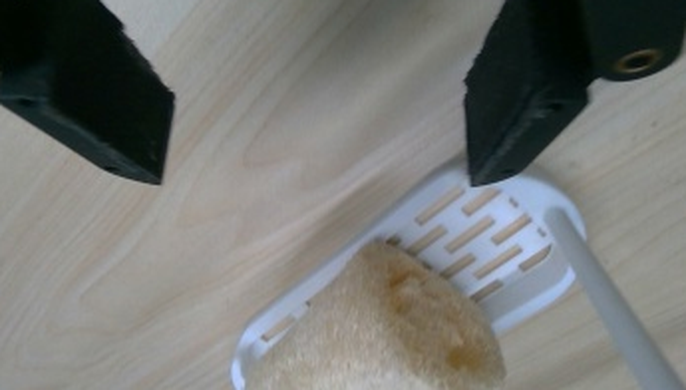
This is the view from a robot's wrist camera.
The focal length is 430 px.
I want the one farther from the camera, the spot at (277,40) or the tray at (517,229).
the tray at (517,229)
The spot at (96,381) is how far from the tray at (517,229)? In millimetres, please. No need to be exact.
226 mm
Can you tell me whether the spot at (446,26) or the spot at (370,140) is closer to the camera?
the spot at (446,26)
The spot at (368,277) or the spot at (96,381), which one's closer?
the spot at (368,277)
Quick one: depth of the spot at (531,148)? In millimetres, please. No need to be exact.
79 mm
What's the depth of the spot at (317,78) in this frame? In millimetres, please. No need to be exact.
146 mm
